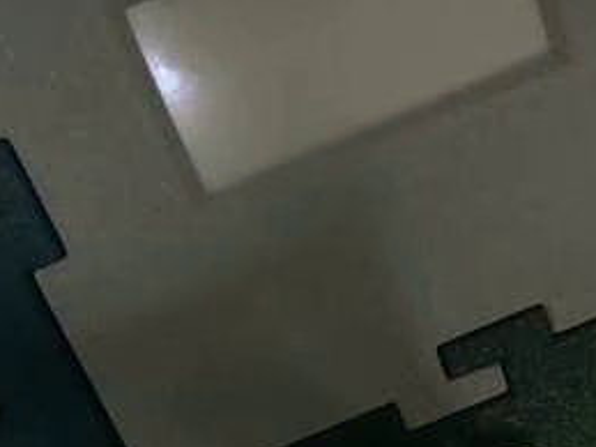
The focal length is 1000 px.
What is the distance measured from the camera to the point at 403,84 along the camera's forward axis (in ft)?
0.427

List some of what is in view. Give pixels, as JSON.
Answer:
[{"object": "pale window", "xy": [339, 24]}]

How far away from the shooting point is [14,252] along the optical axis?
5.14 inches

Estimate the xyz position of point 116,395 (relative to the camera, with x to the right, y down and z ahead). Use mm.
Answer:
(-24, 23, 136)

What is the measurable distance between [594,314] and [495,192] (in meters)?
0.023

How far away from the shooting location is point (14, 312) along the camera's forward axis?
132 millimetres

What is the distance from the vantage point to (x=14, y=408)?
5.31 inches

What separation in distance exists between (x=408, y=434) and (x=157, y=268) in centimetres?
4.2

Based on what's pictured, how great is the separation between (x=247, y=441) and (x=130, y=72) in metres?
0.052

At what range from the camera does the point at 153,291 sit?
13.3 centimetres

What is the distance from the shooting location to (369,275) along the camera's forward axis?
135mm

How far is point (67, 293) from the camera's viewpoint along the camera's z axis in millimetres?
132

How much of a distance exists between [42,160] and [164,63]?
1.9 cm

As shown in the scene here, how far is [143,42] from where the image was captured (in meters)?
0.127

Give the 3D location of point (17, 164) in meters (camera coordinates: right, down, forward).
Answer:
(-0.034, -0.007, 0.128)
